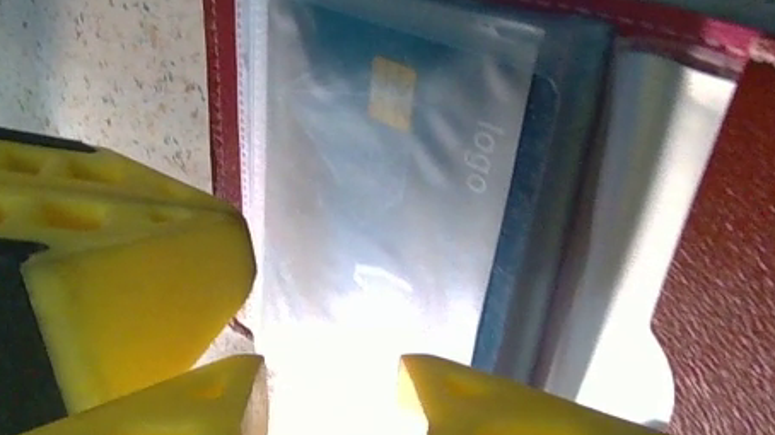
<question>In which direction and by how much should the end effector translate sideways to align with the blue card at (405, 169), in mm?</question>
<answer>Right: 12 mm.</answer>
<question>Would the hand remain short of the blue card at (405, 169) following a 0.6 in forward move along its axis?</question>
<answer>Yep.</answer>
